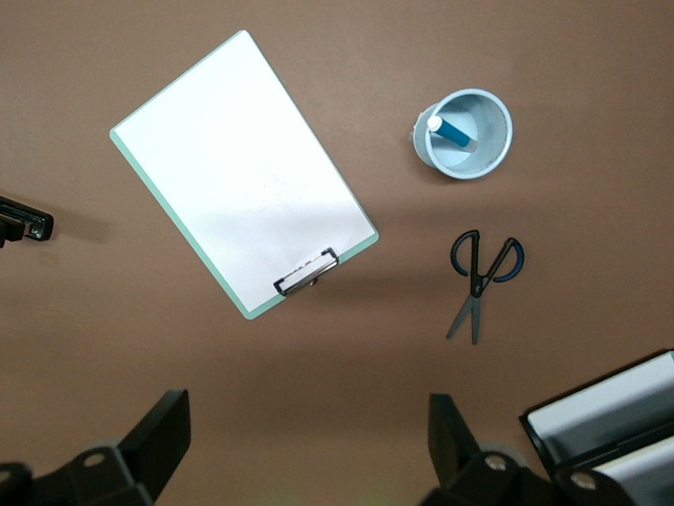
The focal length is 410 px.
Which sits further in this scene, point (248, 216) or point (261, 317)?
point (261, 317)

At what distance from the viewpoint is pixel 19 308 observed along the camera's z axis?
58.6cm

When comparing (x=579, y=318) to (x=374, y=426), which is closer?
(x=579, y=318)

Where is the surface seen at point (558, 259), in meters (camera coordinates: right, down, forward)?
(0.297, 0.007, 0.549)

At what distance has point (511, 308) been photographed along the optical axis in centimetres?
56.6

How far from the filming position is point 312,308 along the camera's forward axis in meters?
0.57

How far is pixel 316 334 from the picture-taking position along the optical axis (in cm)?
58.4

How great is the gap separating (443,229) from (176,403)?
0.46 m

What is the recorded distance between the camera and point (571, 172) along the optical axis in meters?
0.52

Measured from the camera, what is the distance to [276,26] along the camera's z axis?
490 millimetres

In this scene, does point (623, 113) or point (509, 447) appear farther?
point (509, 447)

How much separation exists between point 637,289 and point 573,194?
0.547 ft

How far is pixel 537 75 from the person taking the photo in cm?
49.5

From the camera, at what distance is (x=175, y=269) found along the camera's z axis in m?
0.56

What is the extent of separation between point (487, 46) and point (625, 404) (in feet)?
1.72

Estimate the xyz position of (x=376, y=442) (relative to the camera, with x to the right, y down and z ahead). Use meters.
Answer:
(0.057, 0.288, 0.623)

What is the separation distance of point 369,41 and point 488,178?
8.91 inches

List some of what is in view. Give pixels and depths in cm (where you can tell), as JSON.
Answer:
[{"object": "blue marker", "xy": [455, 132], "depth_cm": 44.4}, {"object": "light-blue mesh cup", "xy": [487, 158]}, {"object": "scissors", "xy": [478, 286], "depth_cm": 55.6}]
